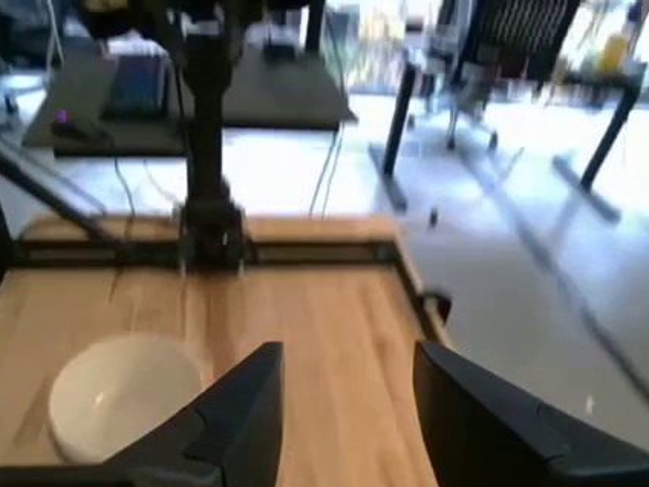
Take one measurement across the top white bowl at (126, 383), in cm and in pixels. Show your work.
Actual size ≈ 15.4 cm
Edge pixels: (52, 434), (183, 346)
Size in pixels = √((183 − 52)² + (434 − 346)²) = 158 px
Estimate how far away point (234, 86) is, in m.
1.32
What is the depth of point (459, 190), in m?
3.20
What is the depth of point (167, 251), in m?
0.96
